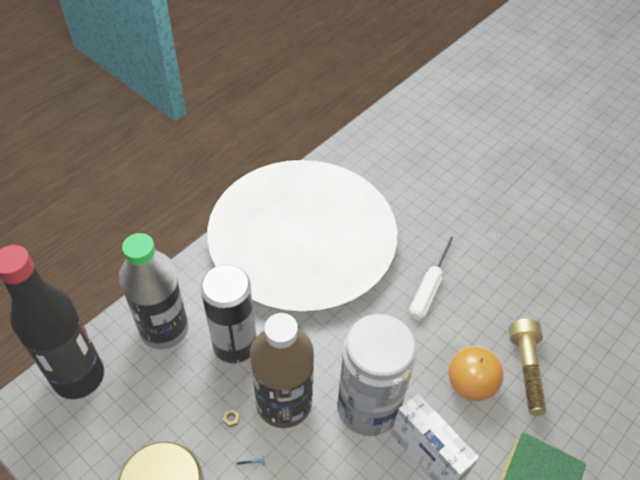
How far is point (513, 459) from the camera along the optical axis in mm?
705

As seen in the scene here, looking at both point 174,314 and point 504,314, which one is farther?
point 504,314

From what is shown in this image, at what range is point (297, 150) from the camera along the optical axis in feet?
6.099

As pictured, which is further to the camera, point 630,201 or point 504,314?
point 630,201

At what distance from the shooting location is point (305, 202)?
37.11 inches

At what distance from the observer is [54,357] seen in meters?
0.685

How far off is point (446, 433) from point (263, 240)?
0.359 meters

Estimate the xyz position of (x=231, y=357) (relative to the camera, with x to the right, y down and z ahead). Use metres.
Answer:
(-0.102, 0.135, 0.779)

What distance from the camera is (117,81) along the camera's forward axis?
2012 mm

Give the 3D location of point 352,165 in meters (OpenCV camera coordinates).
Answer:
(0.048, -0.109, 0.993)

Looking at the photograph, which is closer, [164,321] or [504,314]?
[164,321]

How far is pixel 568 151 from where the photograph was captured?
3.350 ft

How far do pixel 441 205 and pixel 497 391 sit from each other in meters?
0.295

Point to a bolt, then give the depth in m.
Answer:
[530, 362], 0.775 m

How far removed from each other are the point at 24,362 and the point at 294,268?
2.847 ft

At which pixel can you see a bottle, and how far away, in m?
[50, 328], 0.653 m

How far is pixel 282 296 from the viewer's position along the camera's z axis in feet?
2.741

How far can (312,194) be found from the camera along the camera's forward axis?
0.949 m

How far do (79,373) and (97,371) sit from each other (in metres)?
0.033
